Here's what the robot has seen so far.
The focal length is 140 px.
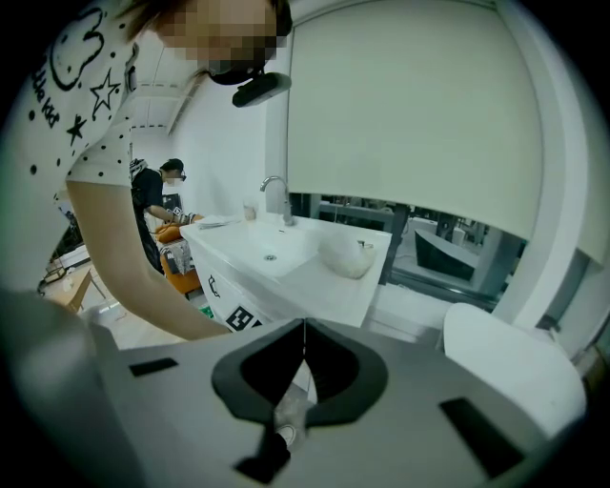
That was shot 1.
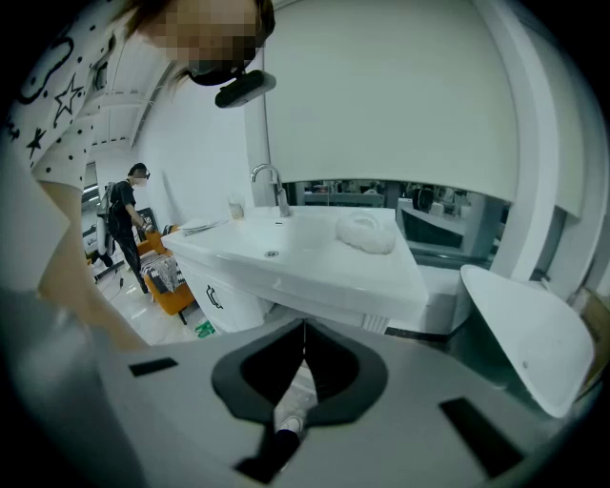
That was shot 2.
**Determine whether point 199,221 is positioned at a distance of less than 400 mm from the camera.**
No.

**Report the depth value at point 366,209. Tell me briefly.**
From the lens, point 366,209 is about 603 mm away.

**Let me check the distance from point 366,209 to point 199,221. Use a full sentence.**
Measured in 3D, the distance from point 366,209 to point 199,221 is 860 mm.

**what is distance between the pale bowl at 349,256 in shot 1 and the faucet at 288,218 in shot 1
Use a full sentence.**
The estimated distance from the faucet at 288,218 in shot 1 to the pale bowl at 349,256 in shot 1 is 448 mm.

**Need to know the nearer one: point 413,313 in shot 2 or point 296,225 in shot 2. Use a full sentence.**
Of point 413,313 in shot 2 and point 296,225 in shot 2, the lower depth value goes to point 413,313 in shot 2.

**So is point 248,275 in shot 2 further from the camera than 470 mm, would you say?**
No.

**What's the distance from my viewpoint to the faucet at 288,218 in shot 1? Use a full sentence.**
The z-distance from the camera to the faucet at 288,218 in shot 1 is 722 mm.

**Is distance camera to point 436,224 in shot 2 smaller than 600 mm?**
No.

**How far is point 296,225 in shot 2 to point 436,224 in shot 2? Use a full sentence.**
Between point 296,225 in shot 2 and point 436,224 in shot 2, the distance is 1310 mm.

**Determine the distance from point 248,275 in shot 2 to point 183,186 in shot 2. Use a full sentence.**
Taking depth into account, point 248,275 in shot 2 and point 183,186 in shot 2 are 1583 mm apart.

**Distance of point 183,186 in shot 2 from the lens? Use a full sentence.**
The camera is separated from point 183,186 in shot 2 by 1166 mm.

